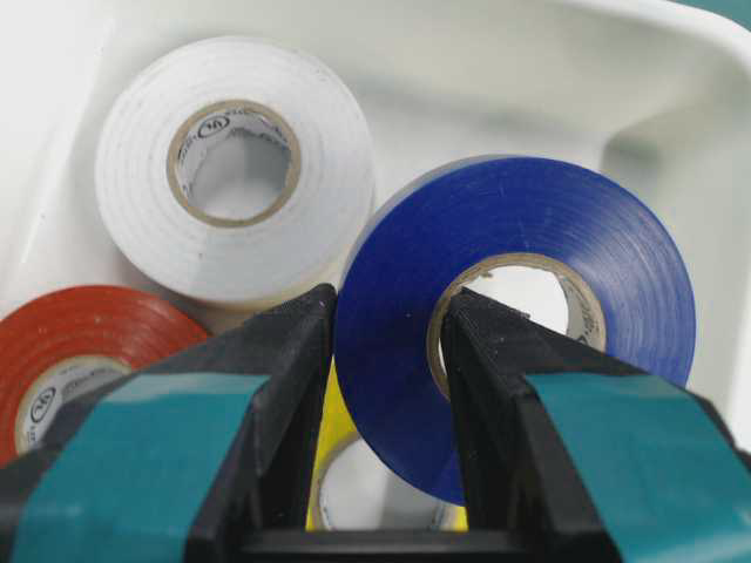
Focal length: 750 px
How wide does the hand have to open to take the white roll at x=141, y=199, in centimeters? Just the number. 7.6
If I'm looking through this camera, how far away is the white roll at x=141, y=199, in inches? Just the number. 7.9
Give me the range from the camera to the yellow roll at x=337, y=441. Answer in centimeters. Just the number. 18.9
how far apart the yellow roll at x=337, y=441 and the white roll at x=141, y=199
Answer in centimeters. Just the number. 8.3
